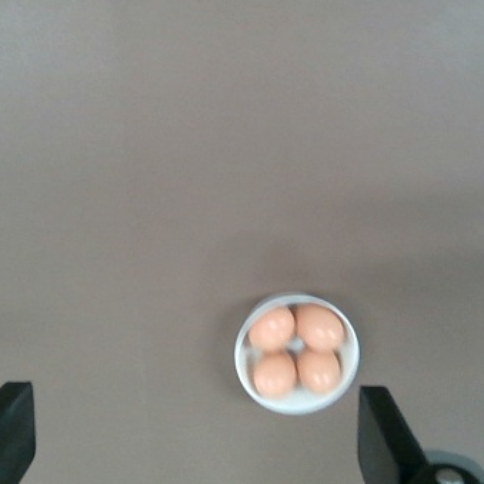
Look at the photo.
### A case fits the orange-brown egg @ column 270, row 333 snugly. Would there be room to spare if the white bowl @ column 301, row 401 were put in it instead?
no

### Could the robot's hand less easily wrap fully around the orange-brown egg @ column 270, row 333 than around the white bowl @ column 301, row 401?
no

